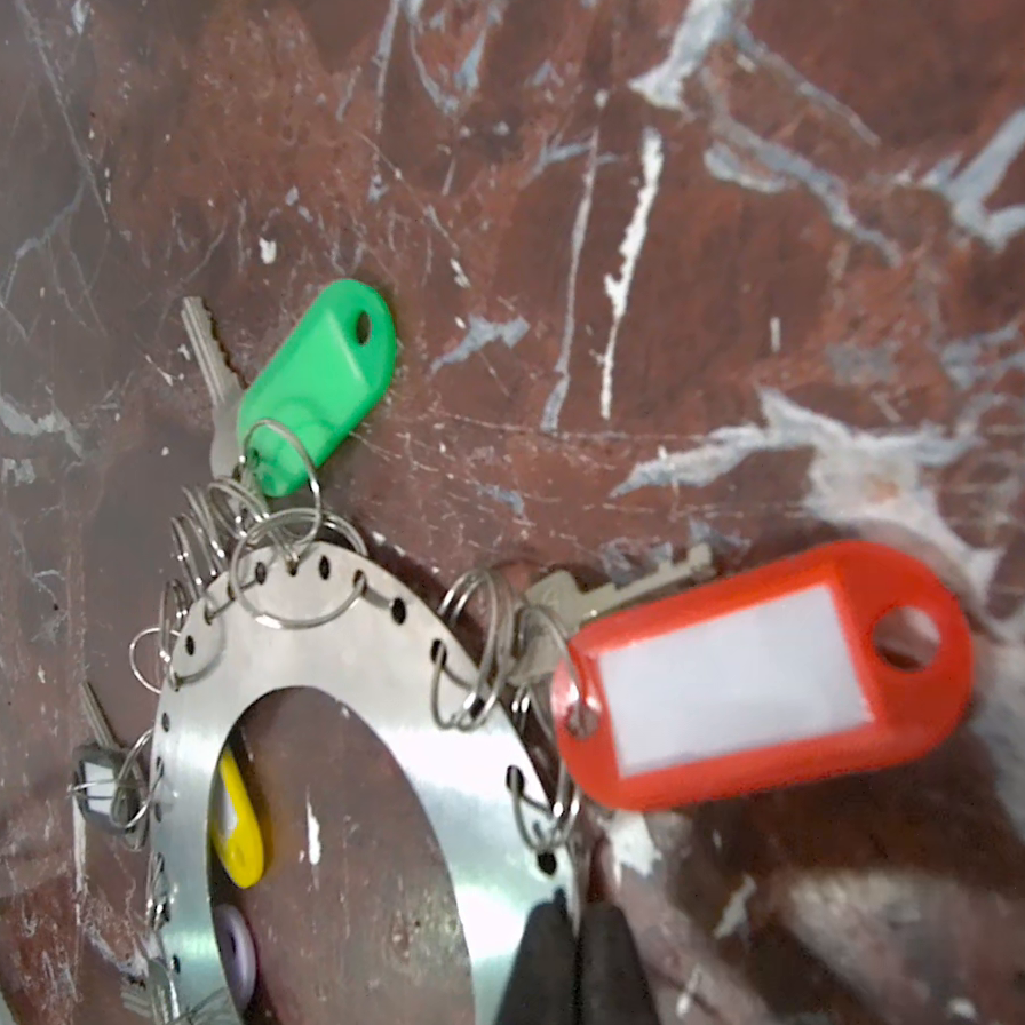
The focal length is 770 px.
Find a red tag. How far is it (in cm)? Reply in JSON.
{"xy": [755, 677], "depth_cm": 8.5}
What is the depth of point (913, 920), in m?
0.084
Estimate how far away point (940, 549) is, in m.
0.080
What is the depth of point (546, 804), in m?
0.113
